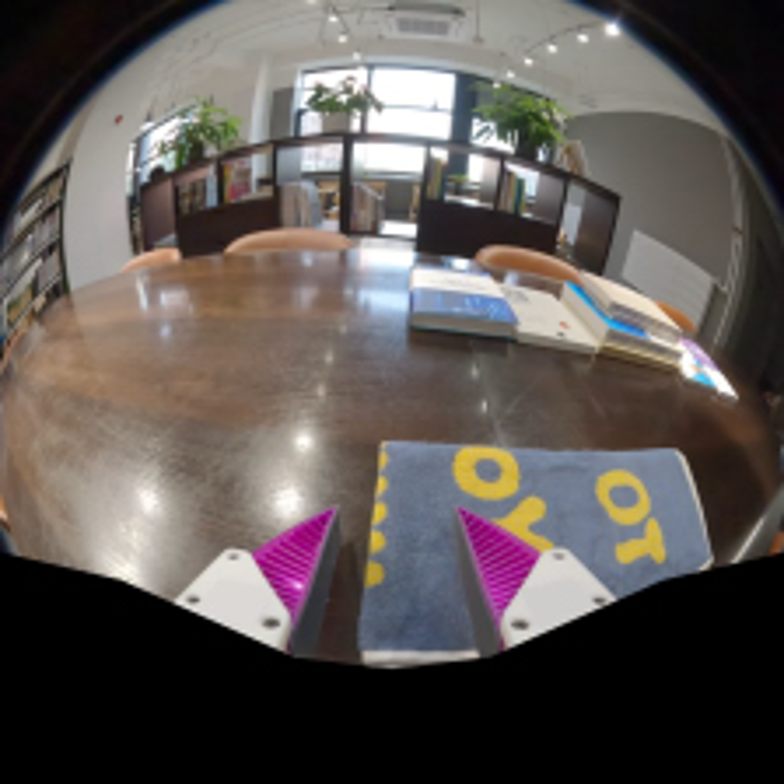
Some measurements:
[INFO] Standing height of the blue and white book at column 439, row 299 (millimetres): 32
